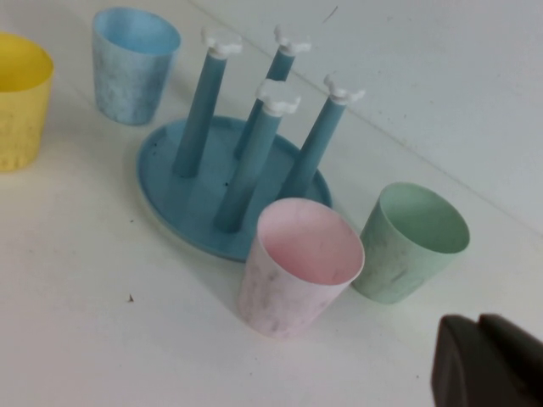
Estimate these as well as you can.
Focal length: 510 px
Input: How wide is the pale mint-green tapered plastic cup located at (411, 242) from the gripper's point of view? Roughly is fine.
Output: around 0.07 metres
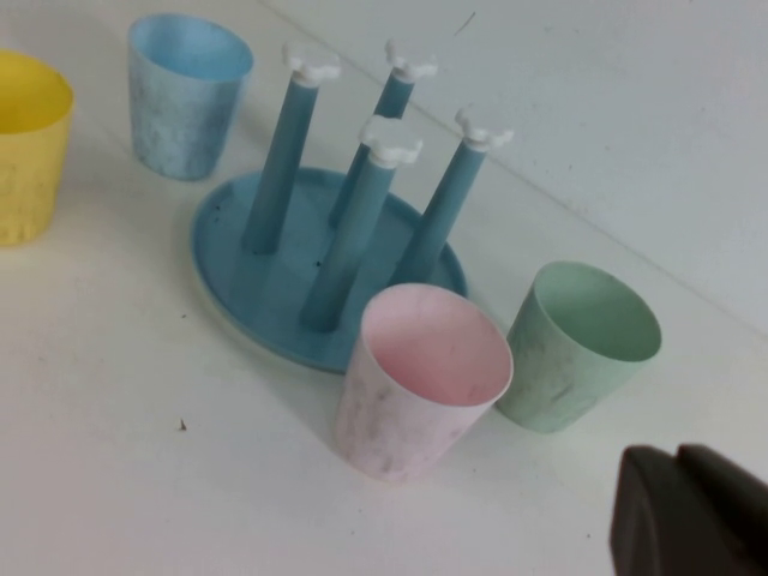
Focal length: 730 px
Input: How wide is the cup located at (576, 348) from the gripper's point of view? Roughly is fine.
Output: around 0.07 metres
